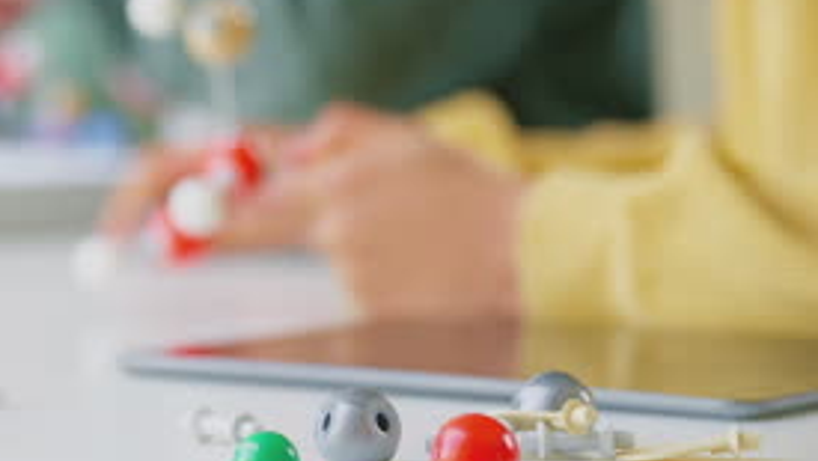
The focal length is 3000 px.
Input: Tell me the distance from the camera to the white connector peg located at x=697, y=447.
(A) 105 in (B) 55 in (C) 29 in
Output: (C) 29 in
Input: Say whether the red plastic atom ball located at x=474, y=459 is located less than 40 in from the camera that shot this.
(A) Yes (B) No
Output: (A) Yes
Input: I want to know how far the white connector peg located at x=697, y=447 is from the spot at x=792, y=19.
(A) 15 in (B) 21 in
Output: (A) 15 in
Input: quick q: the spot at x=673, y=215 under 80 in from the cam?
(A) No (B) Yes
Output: (B) Yes
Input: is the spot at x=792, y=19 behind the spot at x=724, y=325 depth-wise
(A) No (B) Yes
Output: (B) Yes
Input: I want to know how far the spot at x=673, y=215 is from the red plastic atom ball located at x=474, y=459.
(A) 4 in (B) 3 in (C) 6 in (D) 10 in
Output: (D) 10 in
